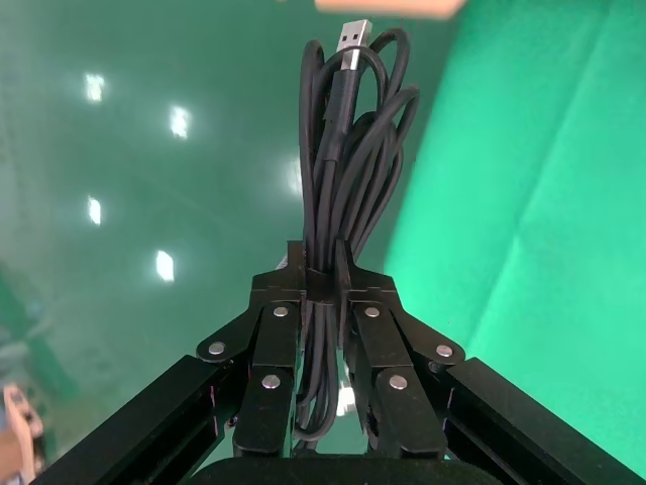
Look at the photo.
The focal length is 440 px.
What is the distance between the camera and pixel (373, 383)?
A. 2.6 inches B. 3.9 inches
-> B.
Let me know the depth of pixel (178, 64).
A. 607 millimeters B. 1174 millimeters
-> A.
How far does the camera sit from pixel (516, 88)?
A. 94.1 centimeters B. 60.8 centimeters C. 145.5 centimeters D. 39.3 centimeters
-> D.
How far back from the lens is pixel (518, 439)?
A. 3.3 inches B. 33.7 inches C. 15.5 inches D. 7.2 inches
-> A.
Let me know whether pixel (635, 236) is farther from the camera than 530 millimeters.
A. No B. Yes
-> A.
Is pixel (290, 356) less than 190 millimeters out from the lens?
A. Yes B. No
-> A.
